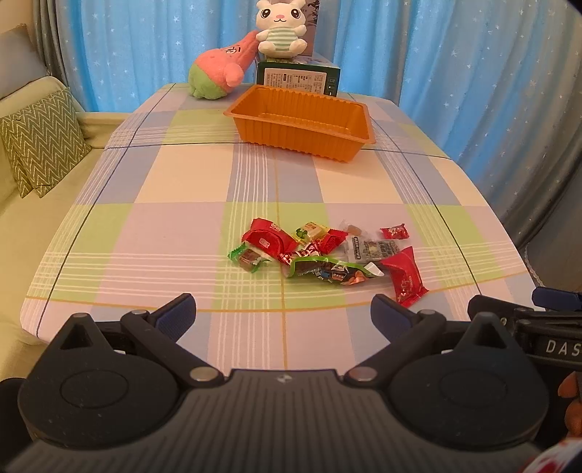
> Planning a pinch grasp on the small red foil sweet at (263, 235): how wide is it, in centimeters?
3cm.
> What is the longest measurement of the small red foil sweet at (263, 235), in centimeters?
6cm.
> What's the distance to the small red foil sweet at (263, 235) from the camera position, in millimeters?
331mm.
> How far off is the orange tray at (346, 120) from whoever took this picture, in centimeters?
59cm.
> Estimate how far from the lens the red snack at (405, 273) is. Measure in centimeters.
29cm.
